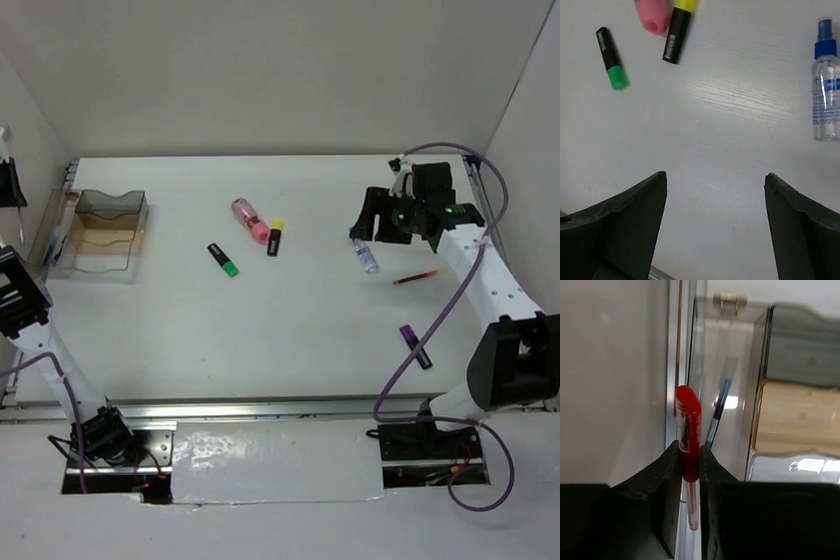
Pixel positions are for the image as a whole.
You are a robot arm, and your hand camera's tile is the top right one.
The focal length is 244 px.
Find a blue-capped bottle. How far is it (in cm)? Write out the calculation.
Location: (828, 93)
Edge pixels: (826, 18), (829, 140)
Size in the image = √((829 − 826)² + (140 − 18)²) = 122 px
Physical size ≈ 12.8 cm
Depth = focal length × physical size ÷ size in the image = 244 × 12.8 ÷ 122 = 25.6 cm
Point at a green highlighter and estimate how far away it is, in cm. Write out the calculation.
Location: (611, 59)
Edge pixels: (601, 28), (621, 89)
Size in the image = √((621 − 601)² + (89 − 28)²) = 64 px
Physical size ≈ 10.7 cm
Depth = focal length × physical size ÷ size in the image = 244 × 10.7 ÷ 64 = 40.8 cm
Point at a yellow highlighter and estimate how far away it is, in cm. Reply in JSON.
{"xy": [677, 34], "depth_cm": 33.7}
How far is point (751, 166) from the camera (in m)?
0.328
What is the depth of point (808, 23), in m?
0.277
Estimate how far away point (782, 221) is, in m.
0.103
